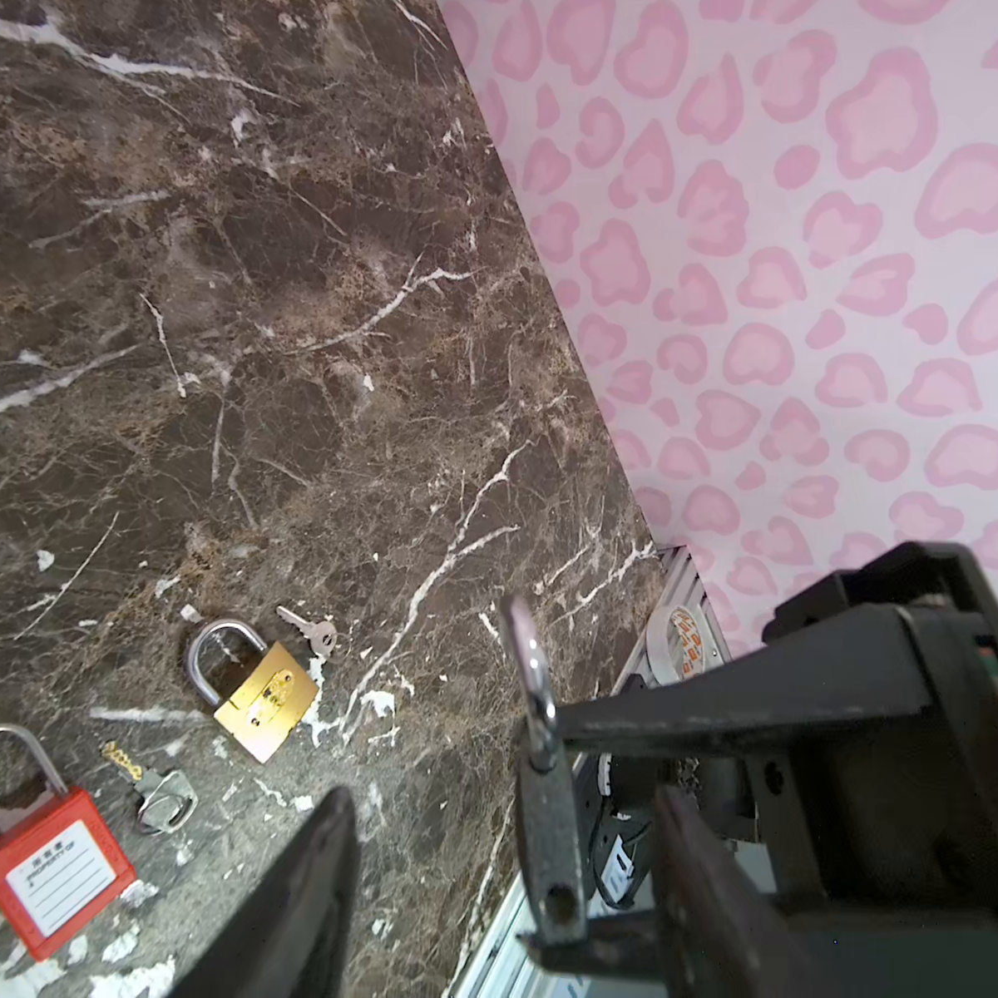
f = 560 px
From the camera's view, the space between the red padlock at x=48, y=872 and the brass padlock at x=262, y=695 lies on which side of the red padlock at x=48, y=872, left or right?
Answer:
right
Were the brass padlock at x=262, y=695 exchanged with an item placed at the very middle of the picture, in which direction, left or right, would the brass padlock at x=262, y=695 be carried?
Answer:
right
If you counted objects on each side of the photo's vertical midline, which side's count, right or left, would include the silver key at x=160, y=791?
Answer:
left
In a sideways sweep starting at the far left edge of the camera view, does the gripper line up with the silver key at x=160, y=791 after or before its current spot?
Answer:
before
Imagine wiping the image blank with a sideways stroke beginning at the left border. Does the smaller key at x=314, y=634 vanish ahead of the centre point?
Answer:
yes
Swinging the camera right or left would put the smaller key at x=314, y=634 closer to the centre of view. Which is it?
Answer:
left
